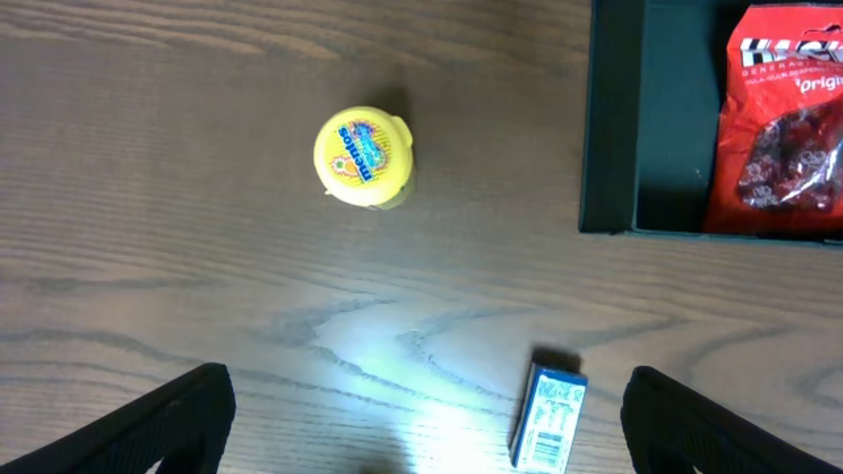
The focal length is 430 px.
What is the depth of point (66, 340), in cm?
33.7
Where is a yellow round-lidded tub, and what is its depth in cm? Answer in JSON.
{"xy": [364, 140], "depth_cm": 23.9}
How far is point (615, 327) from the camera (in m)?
0.33
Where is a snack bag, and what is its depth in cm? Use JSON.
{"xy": [777, 191], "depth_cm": 28.5}
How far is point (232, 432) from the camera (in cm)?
33.6
